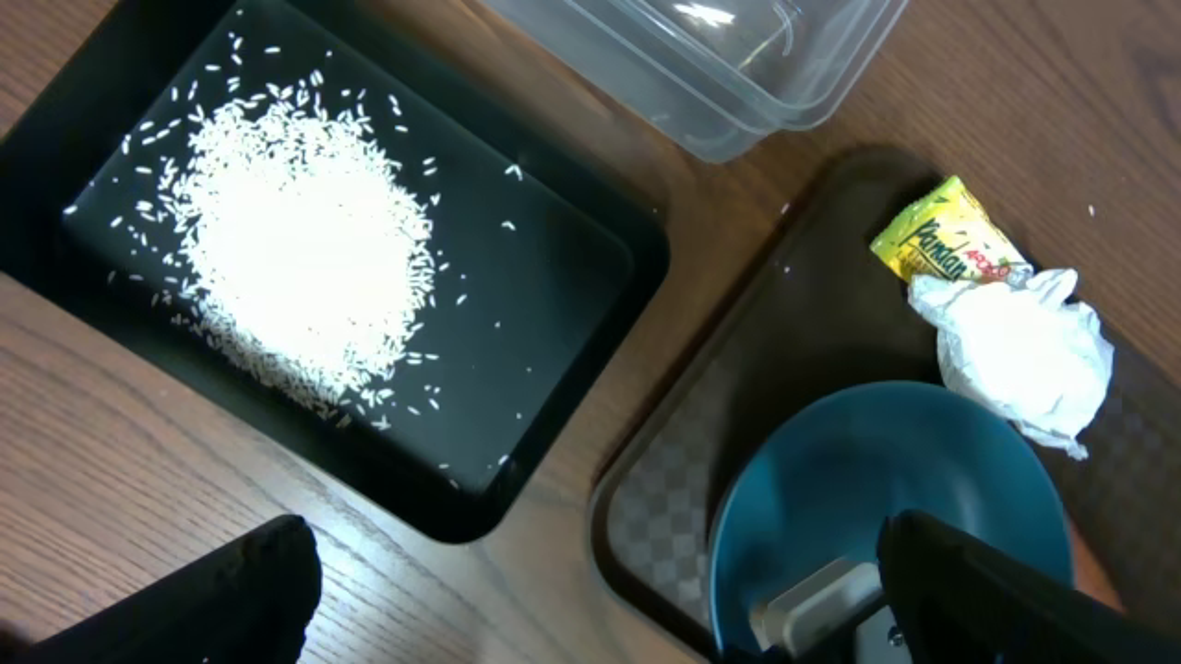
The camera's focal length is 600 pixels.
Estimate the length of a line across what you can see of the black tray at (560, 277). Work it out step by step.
Physical size ≈ 28.4 cm
Opposite edges: (68, 63), (576, 402)
Apparent size = √((576 − 68)² + (402 − 63)²) = 611 px
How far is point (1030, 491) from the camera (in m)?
0.33
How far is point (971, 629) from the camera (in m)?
0.07
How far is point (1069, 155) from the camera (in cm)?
37.9
